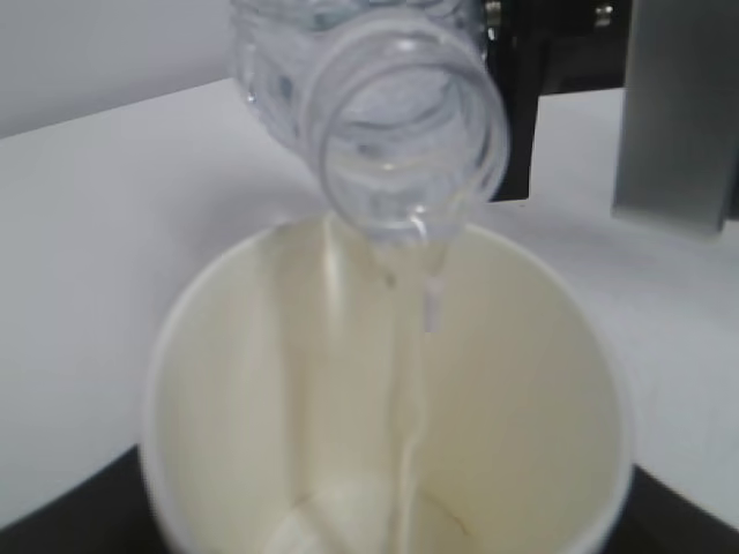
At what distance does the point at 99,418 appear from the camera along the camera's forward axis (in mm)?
198

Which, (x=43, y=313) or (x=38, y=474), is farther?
(x=43, y=313)

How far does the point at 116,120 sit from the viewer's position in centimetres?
36.8

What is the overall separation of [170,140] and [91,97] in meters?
0.084

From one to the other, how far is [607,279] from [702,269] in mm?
53

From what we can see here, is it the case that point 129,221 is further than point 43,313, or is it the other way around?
point 129,221

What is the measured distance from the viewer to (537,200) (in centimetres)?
32.9

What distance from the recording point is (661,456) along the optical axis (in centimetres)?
20.2

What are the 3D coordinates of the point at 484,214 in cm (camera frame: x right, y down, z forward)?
(6.4, -2.4, 31.5)

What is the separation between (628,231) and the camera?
1.020 ft

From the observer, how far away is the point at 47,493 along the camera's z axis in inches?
6.95

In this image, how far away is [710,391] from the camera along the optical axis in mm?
227

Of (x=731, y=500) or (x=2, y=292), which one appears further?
(x=2, y=292)

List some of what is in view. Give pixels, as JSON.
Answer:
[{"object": "cup", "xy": [230, 382]}]

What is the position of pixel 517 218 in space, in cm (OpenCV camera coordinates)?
(8.2, -2.2, 31.3)

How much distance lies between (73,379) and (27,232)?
0.334 feet

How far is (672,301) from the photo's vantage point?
26.7 centimetres

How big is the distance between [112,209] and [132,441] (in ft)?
0.470
